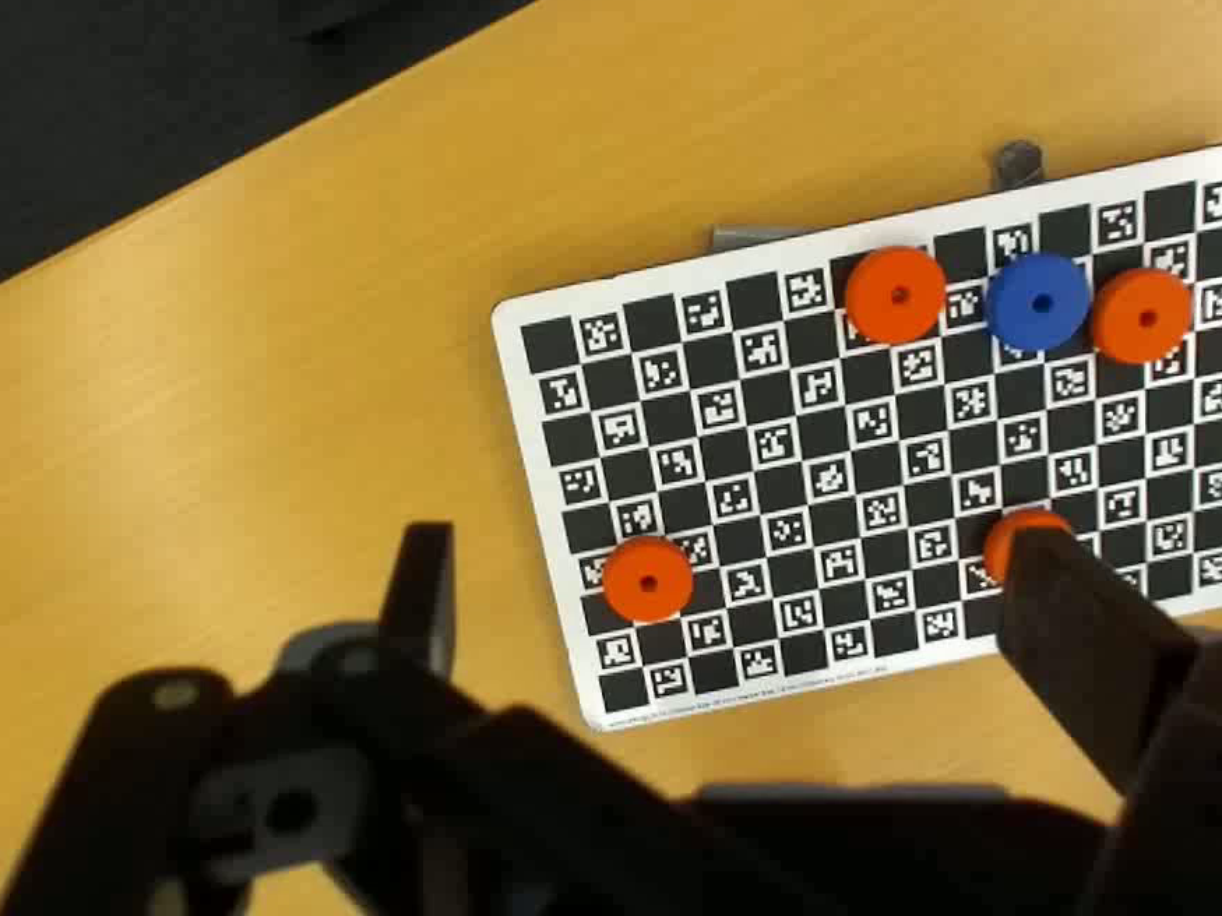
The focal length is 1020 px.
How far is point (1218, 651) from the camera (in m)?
0.118
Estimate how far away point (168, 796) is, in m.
0.092
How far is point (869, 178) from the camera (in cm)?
39.8
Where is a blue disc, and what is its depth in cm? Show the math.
Location: (1017, 307)
Opposite edges: (986, 302), (1090, 302)
Span in pixels = 1090 - 986 = 104 px
Real span ≈ 3.8 cm
Distance = focal length · real span / span in pixels = 1020 · 3.8 / 104 = 37.3 cm
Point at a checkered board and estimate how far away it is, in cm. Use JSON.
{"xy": [858, 471], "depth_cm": 41.6}
